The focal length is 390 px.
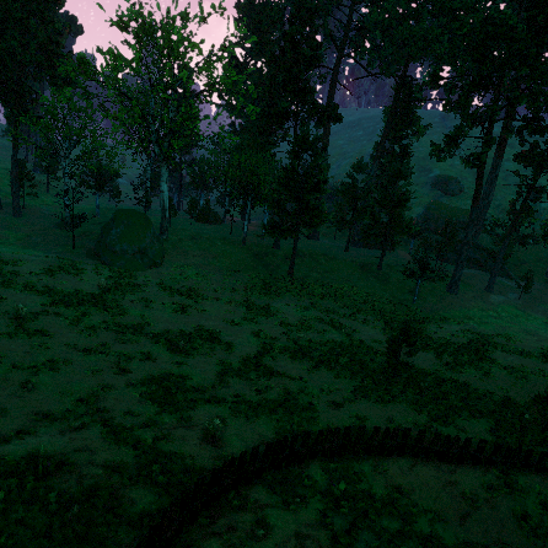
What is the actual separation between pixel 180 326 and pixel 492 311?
31228 mm

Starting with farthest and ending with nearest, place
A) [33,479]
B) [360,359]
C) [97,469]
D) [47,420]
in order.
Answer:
[360,359], [47,420], [97,469], [33,479]

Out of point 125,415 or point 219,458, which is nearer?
point 219,458

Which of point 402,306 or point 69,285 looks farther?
point 402,306

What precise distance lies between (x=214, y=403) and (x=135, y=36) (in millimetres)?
35561

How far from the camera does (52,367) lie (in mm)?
17039

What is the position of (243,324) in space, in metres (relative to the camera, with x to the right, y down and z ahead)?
(-2.13, 3.68, 27.36)

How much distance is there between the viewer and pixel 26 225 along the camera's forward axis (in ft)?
146

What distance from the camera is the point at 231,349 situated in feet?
74.3

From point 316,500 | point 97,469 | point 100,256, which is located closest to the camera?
point 97,469

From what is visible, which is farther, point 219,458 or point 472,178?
point 472,178

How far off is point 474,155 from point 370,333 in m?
20.7

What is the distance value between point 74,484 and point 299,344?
16.9m

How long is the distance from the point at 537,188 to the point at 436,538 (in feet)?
139

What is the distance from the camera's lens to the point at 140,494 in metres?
9.82

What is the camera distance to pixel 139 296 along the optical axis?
2896 centimetres

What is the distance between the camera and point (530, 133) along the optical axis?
40.0 metres

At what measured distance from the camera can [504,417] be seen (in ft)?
63.4

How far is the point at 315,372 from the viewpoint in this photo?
845 inches

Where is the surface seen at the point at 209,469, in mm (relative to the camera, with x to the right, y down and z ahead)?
(-1978, 6030, 11588)

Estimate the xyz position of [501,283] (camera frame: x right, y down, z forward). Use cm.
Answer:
(2818, 136, 4898)

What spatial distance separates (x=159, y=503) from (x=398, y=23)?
58.8 meters

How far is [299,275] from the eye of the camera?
4077cm
